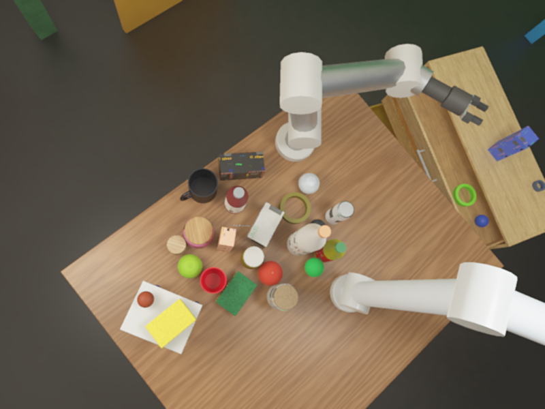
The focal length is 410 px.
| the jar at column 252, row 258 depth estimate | 3.9 ft. |
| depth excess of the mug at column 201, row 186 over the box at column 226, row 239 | 0.7 ft. |
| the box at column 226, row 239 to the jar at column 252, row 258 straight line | 0.4 ft. |
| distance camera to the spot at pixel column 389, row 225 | 4.6 ft. |
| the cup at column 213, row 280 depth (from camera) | 4.1 ft. |
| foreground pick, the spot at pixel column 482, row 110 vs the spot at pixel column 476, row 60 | The spot at pixel column 482, row 110. |
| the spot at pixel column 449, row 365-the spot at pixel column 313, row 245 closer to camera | The spot at pixel column 313, row 245. |
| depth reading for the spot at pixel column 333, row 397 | 4.1 ft. |
